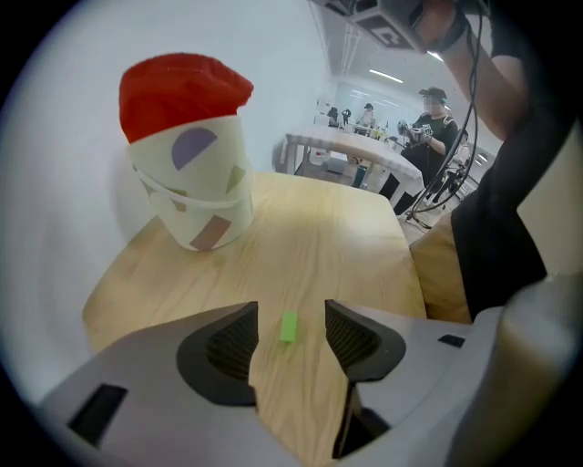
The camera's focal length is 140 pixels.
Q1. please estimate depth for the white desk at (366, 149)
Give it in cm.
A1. 81.4 cm

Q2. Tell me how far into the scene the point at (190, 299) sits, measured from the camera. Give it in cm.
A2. 16.1 cm

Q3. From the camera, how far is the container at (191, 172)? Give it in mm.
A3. 130 mm

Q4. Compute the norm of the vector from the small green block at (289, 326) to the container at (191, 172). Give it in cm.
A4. 19.9 cm

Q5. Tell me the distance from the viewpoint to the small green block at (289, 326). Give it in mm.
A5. 125 mm

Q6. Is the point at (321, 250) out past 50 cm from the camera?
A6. no

